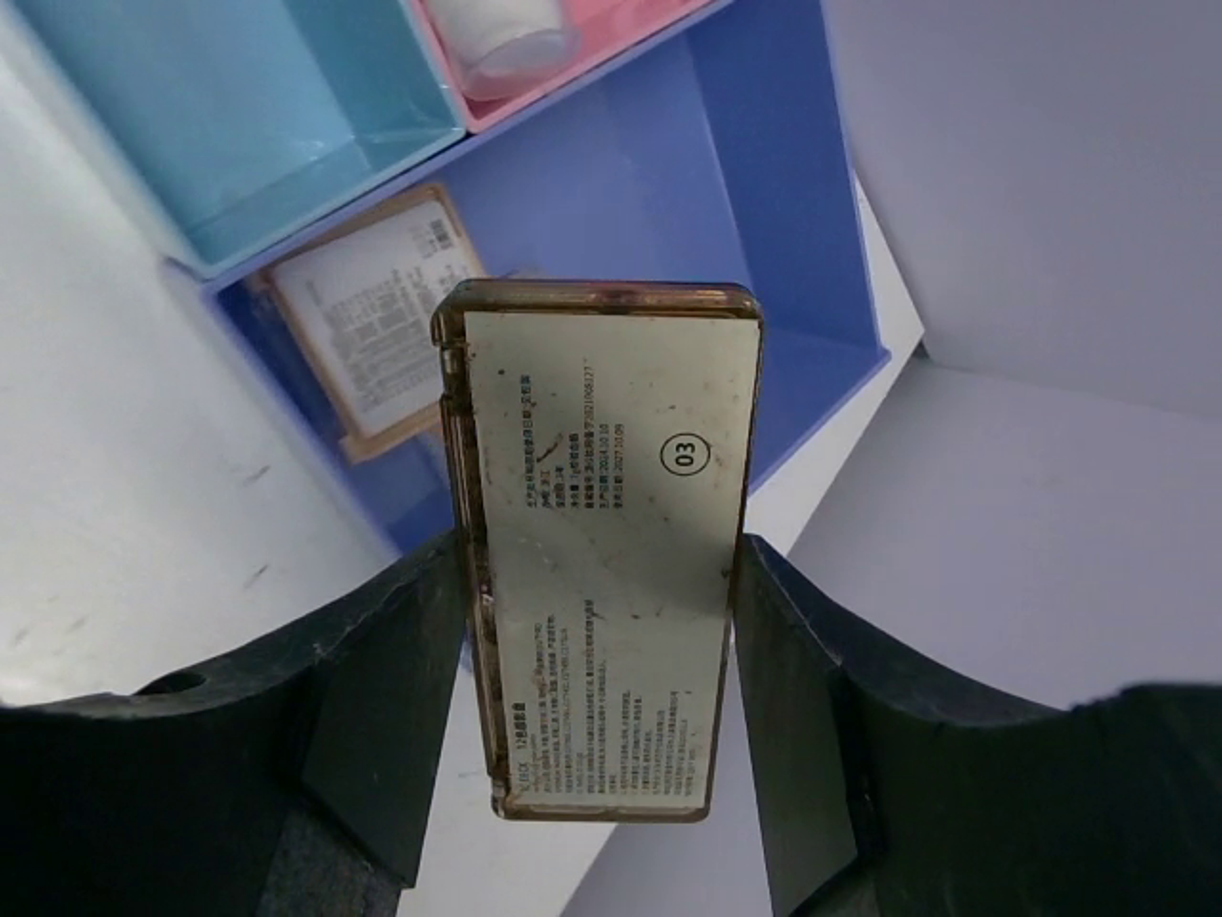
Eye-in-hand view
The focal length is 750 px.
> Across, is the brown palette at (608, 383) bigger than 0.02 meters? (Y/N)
Y
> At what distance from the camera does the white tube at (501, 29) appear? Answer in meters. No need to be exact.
0.17 meters
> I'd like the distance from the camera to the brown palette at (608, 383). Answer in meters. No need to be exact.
0.12 meters
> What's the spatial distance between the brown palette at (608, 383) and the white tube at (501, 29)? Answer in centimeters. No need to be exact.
11 centimeters
